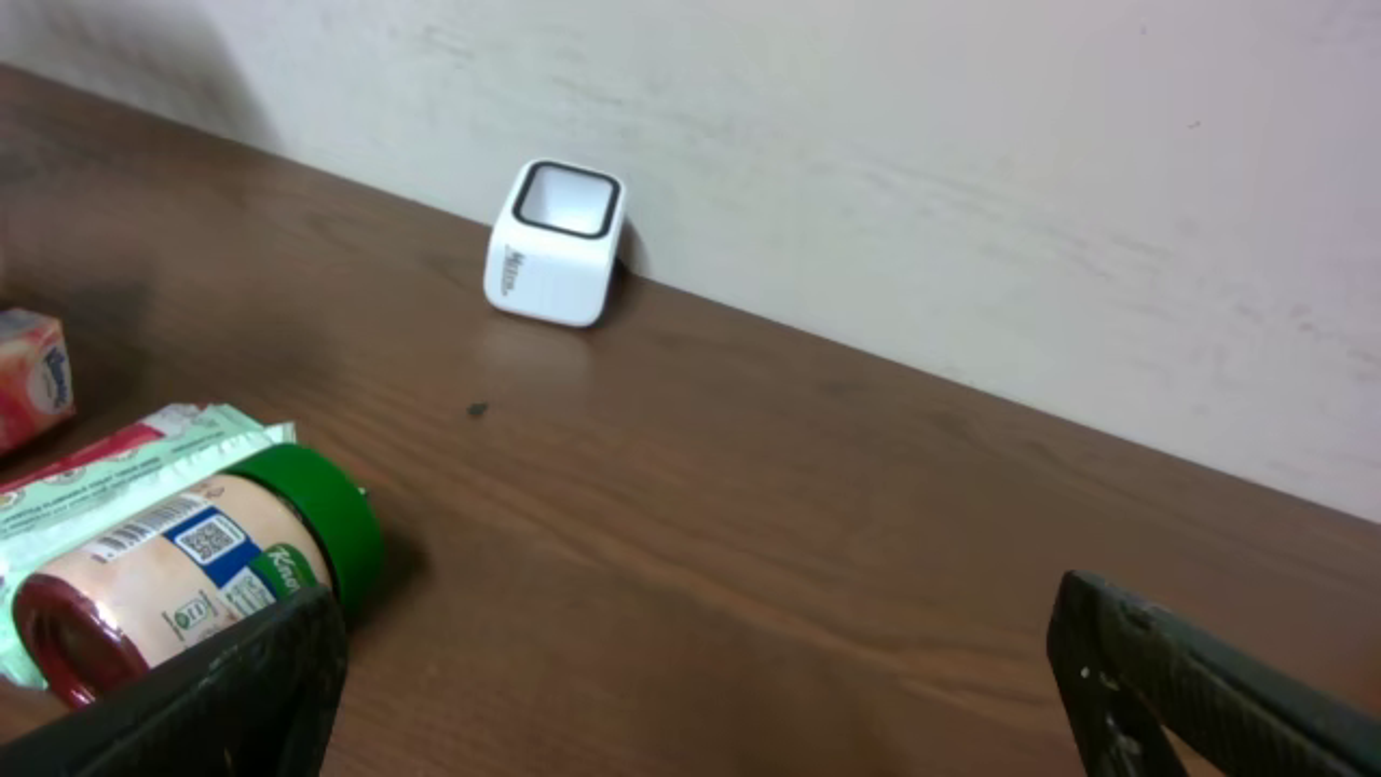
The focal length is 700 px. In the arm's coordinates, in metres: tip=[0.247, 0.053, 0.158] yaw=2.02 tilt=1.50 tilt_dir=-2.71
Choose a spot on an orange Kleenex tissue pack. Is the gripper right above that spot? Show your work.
Orange Kleenex tissue pack: at (35, 370)
Going straight down, the gripper lands: below the image
Offset right in the image ≈ -0.255 m
Offset up in the image ≈ 0.190 m
Image right, in the arm's axes = (cos(yaw), sin(yaw)) = (cos(2.02), sin(2.02)) = (-0.434, 0.901)
Image up, in the arm's axes = (-sin(yaw), cos(yaw)) = (-0.901, -0.434)
Move = offset right * image right + offset up * image up = -0.255 * (-0.434, 0.901) + 0.190 * (-0.901, -0.434) = (-0.061, -0.312) m
Target = tip + move = (0.247, 0.053) + (-0.061, -0.312) = (0.186, -0.259) m
Length of the move = sqrt((-0.061)^2 + (-0.312)^2) = 0.318 m
Lined up (within 0.02 m)? 0.318 >= 0.02, so no
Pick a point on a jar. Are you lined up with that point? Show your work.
Jar: at (266, 532)
Going straight down, the gripper lands: below the image
Offset right in the image ≈ -0.115 m
Offset up in the image ≈ 0.104 m
Image right, in the arm's axes = (cos(yaw), sin(yaw)) = (cos(2.02), sin(2.02)) = (-0.434, 0.901)
Image up, in the arm's axes = (-sin(yaw), cos(yaw)) = (-0.901, -0.434)
Move = offset right * image right + offset up * image up = -0.115 * (-0.434, 0.901) + 0.104 * (-0.901, -0.434) = (-0.044, -0.149) m
Target = tip + move = (0.247, 0.053) + (-0.044, -0.149) = (0.203, -0.096) m
Length of the move = sqrt((-0.044)^2 + (-0.149)^2) = 0.155 m
Lined up (within 0.02 m)? 0.155 >= 0.02, so no
